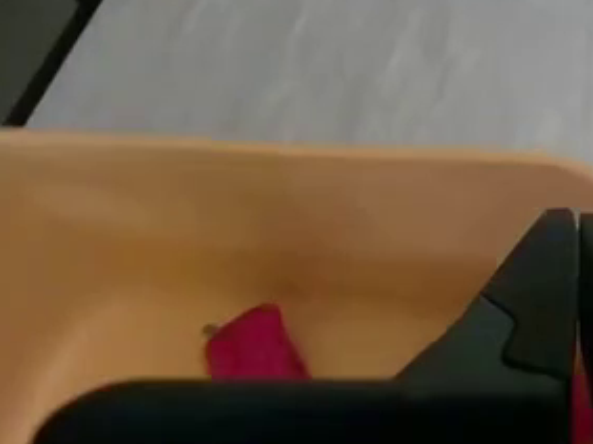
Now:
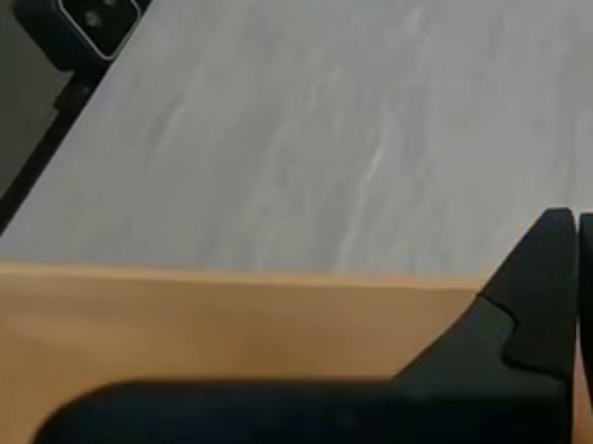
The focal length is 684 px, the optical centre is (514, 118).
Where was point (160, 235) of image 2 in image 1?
[181, 124]
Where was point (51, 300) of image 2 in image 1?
[68, 170]
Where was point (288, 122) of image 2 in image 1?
[308, 14]
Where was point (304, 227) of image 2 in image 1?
[326, 117]
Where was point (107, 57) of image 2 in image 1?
out of view
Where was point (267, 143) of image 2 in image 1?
[287, 34]
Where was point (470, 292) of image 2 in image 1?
[494, 166]
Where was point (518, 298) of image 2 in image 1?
on the gripper
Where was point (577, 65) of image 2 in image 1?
out of view
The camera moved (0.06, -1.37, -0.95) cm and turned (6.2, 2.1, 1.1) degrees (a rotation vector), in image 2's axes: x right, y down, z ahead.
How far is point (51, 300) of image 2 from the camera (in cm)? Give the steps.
In image 1: (68, 170)
Lens distortion: too large to triangulate
Estimated depth ≈ 18.0 cm
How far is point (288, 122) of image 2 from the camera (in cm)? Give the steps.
In image 1: (308, 14)
Lens distortion: small
Corrected for the turn = (308, 14) rotated by (-6.2, -2.1, -1.1) degrees = (281, 92)
Parallax in y = 92 − 122 = -30 px
Pixels from centre = 92 − 118 = -26 px
Depth = (focal length × move down − pixels from centre × move ahead) ÷ parallax = (684 × (-1.37) − (-26) × (-0.95)) ÷ (-30) = (-937.08 − 24.7) ÷ (-30) = -961.78 ÷ (-30) = 32.1 cm
